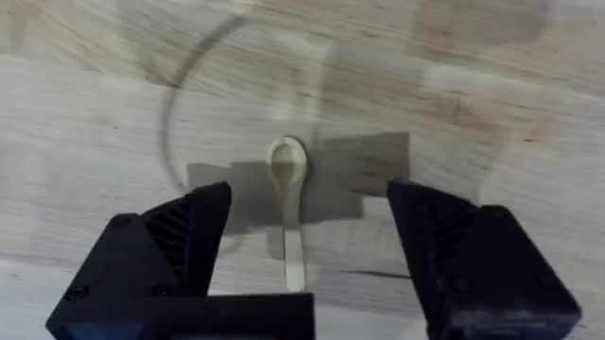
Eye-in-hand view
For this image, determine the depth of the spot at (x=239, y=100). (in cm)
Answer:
21 cm
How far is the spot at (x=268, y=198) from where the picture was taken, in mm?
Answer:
229 mm
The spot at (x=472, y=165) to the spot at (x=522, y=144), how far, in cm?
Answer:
3 cm
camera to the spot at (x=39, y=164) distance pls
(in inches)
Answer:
8 in
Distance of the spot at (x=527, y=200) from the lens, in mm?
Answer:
240 mm
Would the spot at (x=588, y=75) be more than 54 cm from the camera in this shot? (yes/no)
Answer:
no
